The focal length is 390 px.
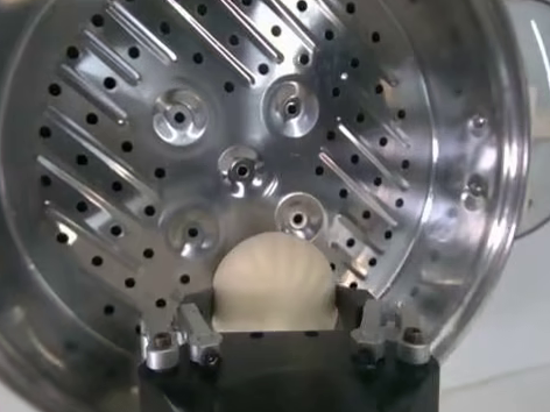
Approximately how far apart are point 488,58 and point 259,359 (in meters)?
0.197

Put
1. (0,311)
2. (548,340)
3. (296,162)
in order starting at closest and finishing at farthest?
(0,311) → (296,162) → (548,340)

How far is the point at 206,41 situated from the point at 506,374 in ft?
1.987

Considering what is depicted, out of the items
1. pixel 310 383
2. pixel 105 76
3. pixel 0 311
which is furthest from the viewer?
pixel 105 76

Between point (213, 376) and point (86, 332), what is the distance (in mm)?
134

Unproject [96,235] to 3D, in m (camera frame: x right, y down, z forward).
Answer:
(-0.111, 0.018, 0.236)

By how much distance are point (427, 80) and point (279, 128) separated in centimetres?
10.8

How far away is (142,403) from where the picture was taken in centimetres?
13.2

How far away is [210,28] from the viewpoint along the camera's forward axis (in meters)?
0.230

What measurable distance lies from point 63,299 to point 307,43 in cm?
22.1

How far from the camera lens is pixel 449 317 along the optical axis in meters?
0.227

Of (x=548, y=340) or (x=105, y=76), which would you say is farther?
(x=548, y=340)

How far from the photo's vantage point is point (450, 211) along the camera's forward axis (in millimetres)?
259

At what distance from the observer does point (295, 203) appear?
260mm

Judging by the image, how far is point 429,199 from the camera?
0.279 meters

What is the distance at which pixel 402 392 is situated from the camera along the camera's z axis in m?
0.130

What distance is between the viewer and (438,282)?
245 mm

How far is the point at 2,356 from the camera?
0.552 ft

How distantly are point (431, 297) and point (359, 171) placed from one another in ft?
0.312

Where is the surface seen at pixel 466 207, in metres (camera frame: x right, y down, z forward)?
(0.122, 0.001, 0.246)

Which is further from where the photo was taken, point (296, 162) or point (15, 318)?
point (296, 162)

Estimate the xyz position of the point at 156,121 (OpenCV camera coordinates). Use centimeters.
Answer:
(-7.1, -5.1, 23.1)
